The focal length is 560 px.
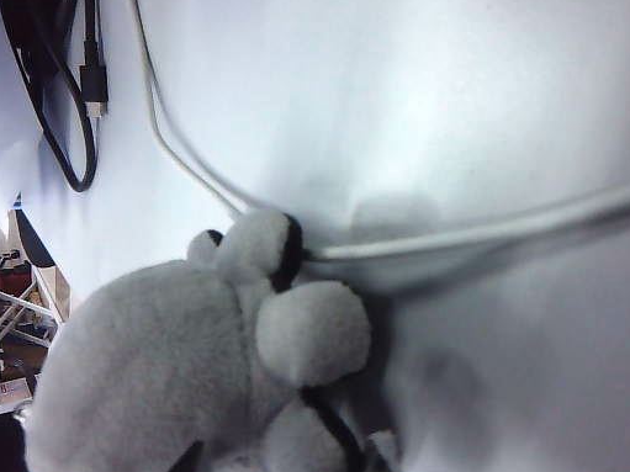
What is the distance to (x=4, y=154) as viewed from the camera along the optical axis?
290 millimetres

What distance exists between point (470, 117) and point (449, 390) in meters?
0.057

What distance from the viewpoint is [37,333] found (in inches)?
128.72

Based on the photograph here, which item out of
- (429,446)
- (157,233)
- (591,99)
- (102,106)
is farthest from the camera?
(102,106)

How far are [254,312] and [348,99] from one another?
5.5 cm

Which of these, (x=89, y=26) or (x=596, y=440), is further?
(x=89, y=26)

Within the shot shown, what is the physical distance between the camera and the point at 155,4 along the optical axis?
20.8 cm

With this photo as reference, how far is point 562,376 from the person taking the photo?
9.8 centimetres

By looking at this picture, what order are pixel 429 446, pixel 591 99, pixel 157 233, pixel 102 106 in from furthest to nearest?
pixel 102 106
pixel 157 233
pixel 429 446
pixel 591 99

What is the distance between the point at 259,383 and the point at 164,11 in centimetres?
15.0

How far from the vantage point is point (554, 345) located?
0.099m

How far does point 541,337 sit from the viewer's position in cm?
10.0

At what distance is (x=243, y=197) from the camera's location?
17.7 centimetres

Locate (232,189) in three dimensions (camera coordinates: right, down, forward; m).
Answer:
(-0.027, -0.015, 0.181)

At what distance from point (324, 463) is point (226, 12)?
0.132 meters

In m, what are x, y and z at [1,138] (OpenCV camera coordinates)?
(-0.156, -0.049, 0.286)

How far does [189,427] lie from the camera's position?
107 millimetres

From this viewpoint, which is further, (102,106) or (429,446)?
(102,106)

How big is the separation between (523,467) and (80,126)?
0.267m

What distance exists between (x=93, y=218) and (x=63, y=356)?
201 mm

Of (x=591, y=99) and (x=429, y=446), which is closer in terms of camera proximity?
(x=591, y=99)

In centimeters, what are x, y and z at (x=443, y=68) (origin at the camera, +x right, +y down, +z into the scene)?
(2.5, -3.3, 11.0)

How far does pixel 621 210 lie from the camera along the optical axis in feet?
0.282
